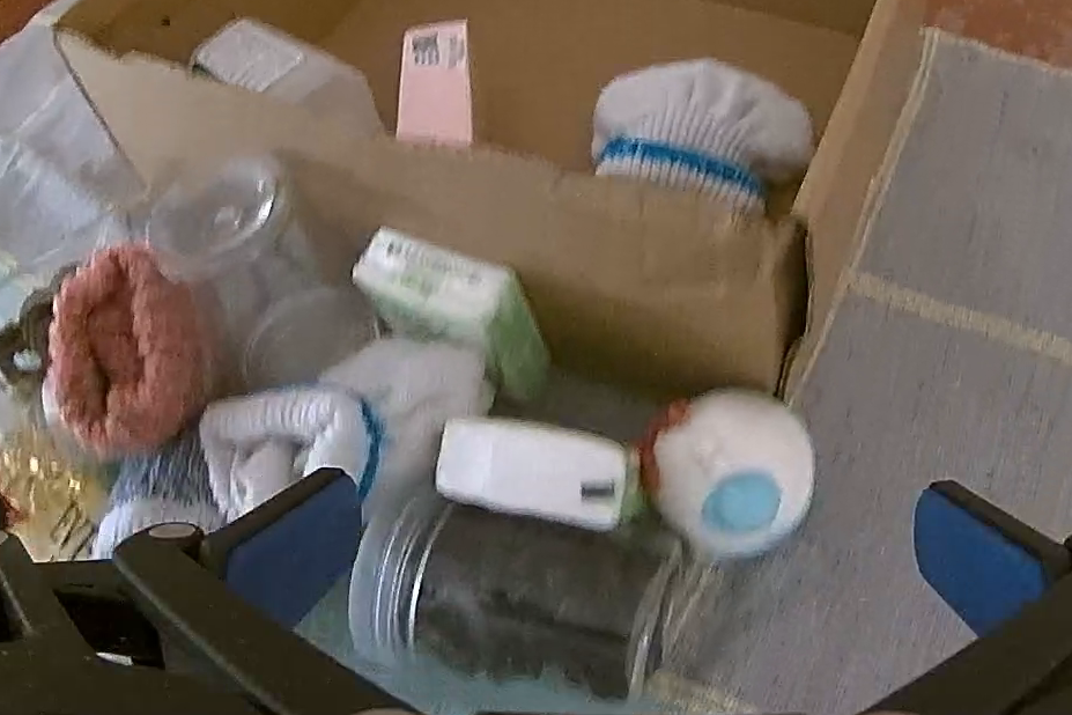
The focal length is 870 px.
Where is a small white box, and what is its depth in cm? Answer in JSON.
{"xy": [532, 474], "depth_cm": 20.0}
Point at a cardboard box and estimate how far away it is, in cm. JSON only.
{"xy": [671, 255], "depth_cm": 20.1}
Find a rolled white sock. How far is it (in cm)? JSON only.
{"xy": [420, 400], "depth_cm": 21.6}
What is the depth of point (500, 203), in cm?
21.1
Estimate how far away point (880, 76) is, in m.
0.23
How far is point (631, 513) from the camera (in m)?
0.21
